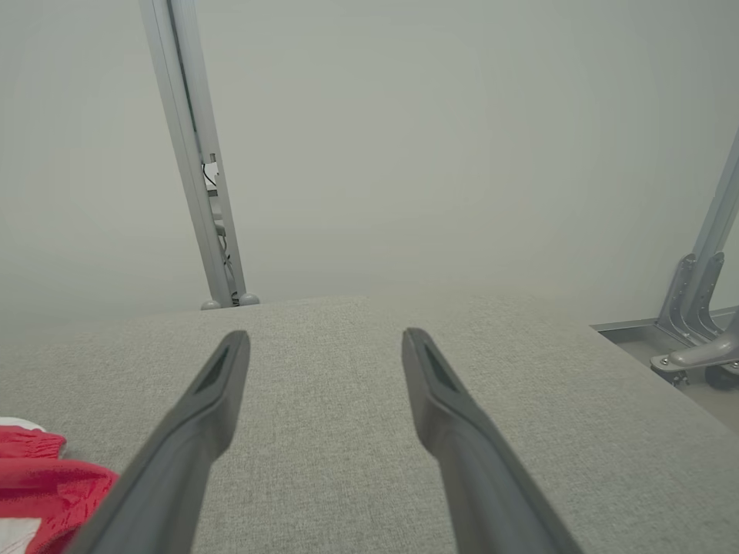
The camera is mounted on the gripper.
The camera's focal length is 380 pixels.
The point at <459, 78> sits 656 millimetres from the camera.
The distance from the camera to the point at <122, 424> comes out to 240 millimetres.
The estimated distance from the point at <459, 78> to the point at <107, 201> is 616 millimetres.
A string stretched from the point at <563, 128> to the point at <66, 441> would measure 821 millimetres.
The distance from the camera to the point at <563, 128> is 721 millimetres.
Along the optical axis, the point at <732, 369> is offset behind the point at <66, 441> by 598 millimetres.
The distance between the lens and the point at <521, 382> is 300 millimetres.
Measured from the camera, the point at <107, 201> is 595 millimetres away.
